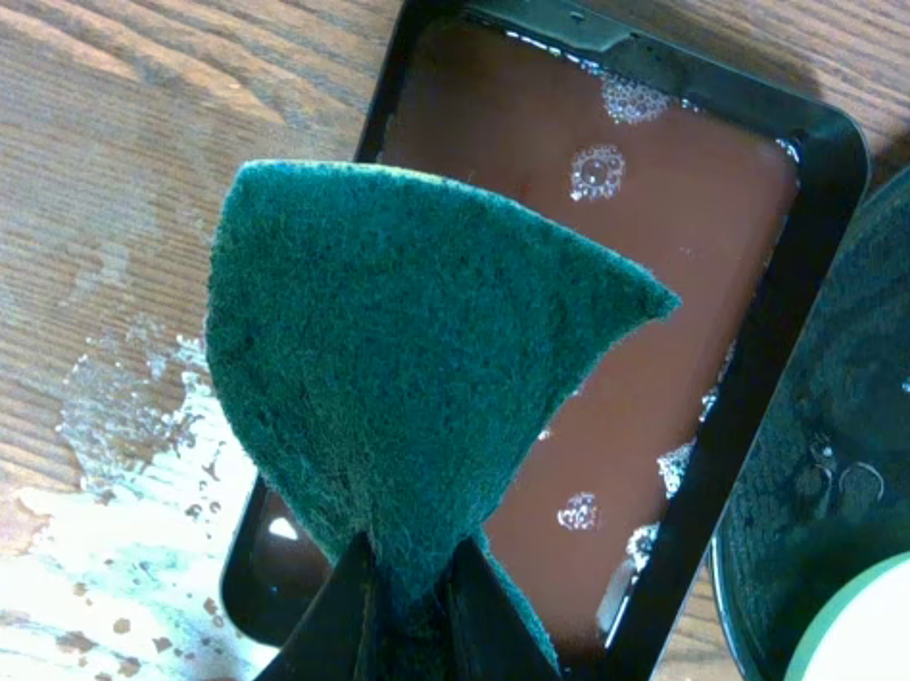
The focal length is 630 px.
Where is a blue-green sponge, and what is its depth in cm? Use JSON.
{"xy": [407, 384], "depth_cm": 8.7}
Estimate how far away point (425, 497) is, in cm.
8.4
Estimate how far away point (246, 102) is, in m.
0.256
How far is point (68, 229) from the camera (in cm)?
26.0
